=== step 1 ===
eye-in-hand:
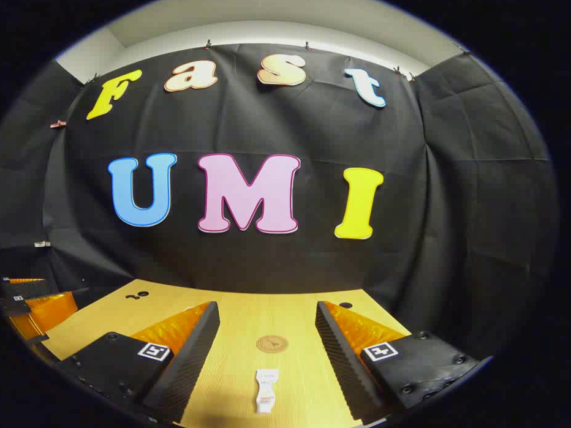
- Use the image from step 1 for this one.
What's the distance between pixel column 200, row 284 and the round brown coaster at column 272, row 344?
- I'd say 452 mm.
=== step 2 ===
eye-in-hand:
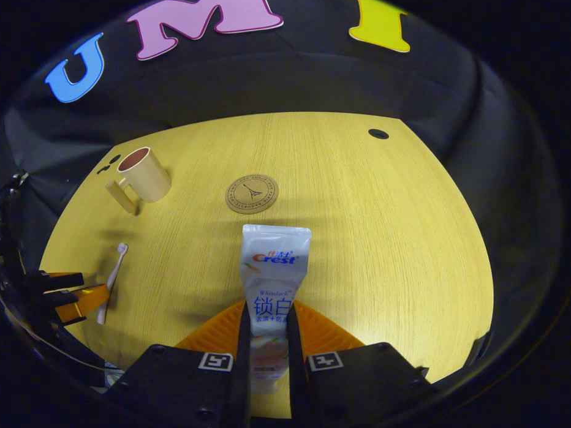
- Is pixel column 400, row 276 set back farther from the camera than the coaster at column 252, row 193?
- No
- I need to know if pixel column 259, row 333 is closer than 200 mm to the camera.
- Yes
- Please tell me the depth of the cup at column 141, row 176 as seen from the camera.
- Looks like 272 mm.
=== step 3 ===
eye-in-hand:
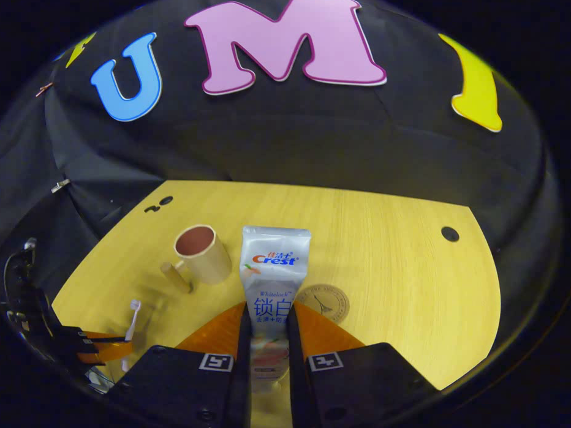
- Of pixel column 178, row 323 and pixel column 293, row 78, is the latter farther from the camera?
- Yes
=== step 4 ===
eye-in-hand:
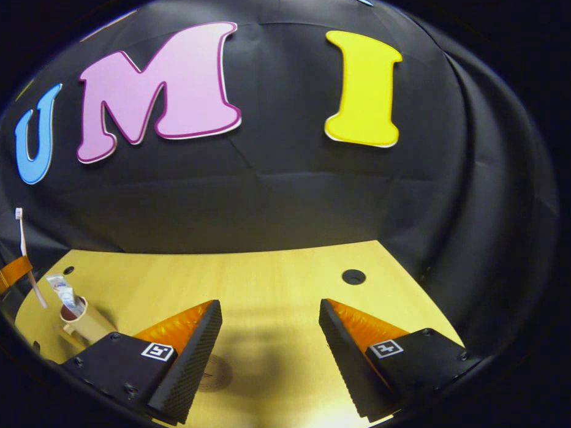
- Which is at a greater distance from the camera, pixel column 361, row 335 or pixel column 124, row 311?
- Probably pixel column 124, row 311.
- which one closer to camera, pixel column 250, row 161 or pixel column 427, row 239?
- Pixel column 250, row 161, I think.
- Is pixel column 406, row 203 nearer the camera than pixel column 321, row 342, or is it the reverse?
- Pixel column 321, row 342 is closest.
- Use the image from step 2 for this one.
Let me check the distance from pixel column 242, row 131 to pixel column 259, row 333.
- Around 499 mm.
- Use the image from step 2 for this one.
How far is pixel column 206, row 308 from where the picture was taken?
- About 204 mm.
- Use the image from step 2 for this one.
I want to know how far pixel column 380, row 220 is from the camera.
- Looks like 274 mm.
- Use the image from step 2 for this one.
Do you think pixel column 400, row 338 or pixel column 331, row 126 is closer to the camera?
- Pixel column 400, row 338 is closest.
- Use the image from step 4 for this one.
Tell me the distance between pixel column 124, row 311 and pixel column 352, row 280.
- 474 mm or so.
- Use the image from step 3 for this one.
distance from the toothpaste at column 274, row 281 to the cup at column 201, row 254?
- Approximately 195 mm.
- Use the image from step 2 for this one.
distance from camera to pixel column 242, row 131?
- Close to 464 mm.
